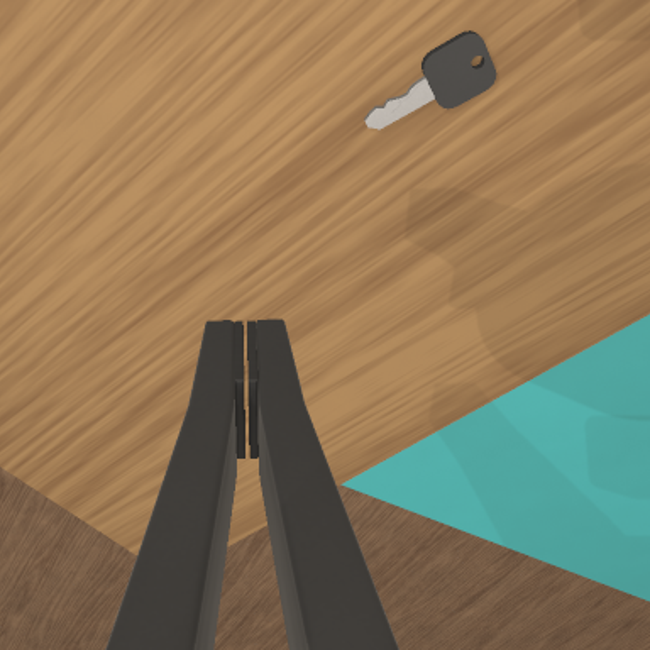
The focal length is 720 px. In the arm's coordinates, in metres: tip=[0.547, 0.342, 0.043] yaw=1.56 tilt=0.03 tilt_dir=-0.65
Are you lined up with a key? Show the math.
Key: pixel (442, 80)
Where the gripper would land: (246, 129)
Offset right in the picture ≈ 0.061 m
Offset up in the picture ≈ 0.016 m
Picture right, in the arm's axes = (cos(yaw), sin(yaw)) = (cos(1.56), sin(1.56)) = (0.011, 1.000)
Picture up, in the arm's axes = (-sin(yaw), cos(yaw)) = (-1.000, 0.011)
Move = offset right × picture right + offset up × picture up = 0.061 × (0.011, 1.000) + 0.016 × (-1.000, 0.011) = (-0.015, 0.061) m
New position = tip + move = (0.547, 0.342) + (-0.015, 0.061) = (0.532, 0.403) m
Distance to move = √((-0.015)² + 0.061²) = 0.063 m
Lined up (within 0.02 m)? 0.063 ≥ 0.02, so no
